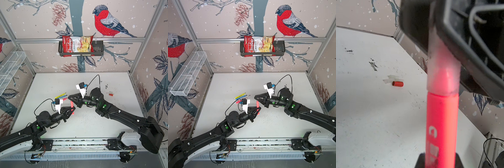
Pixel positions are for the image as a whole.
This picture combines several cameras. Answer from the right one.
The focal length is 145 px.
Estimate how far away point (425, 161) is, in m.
0.070
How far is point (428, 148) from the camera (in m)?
0.067
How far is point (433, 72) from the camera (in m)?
0.063
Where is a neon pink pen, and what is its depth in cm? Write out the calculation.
Location: (442, 125)
Endpoints: (426, 117), (457, 118)
Apparent size = √((457 - 426)² + (118 - 117)²) = 31 px
Actual size ≈ 1.4 cm
Distance = focal length · actual size / apparent size = 145 · 1.4 / 31 = 6.5 cm
